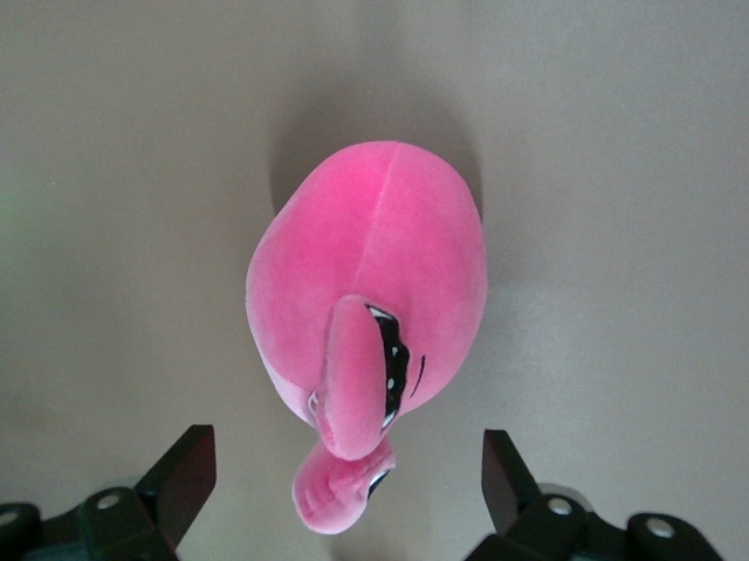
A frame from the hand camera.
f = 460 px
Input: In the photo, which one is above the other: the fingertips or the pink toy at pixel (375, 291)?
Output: The pink toy at pixel (375, 291).
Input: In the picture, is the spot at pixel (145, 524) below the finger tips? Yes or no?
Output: Yes.
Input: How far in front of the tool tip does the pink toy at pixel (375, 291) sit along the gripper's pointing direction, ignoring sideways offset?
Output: 0.041 meters.
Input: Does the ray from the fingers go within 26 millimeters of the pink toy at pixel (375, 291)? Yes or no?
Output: No.
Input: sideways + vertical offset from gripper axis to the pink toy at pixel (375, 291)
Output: Right 0.009 meters, up 0.056 meters.
